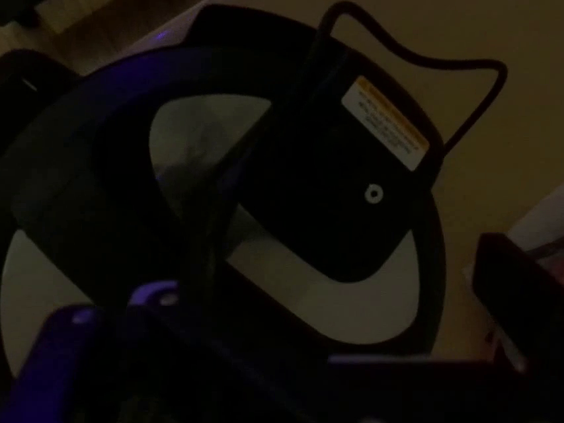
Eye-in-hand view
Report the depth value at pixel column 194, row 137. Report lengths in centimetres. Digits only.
22.7

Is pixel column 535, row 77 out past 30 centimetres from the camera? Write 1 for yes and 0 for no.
1

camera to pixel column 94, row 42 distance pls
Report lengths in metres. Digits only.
1.130

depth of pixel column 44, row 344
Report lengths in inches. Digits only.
3.8

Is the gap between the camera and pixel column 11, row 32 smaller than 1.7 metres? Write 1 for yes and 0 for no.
1

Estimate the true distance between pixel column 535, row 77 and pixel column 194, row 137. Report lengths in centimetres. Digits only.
47.5

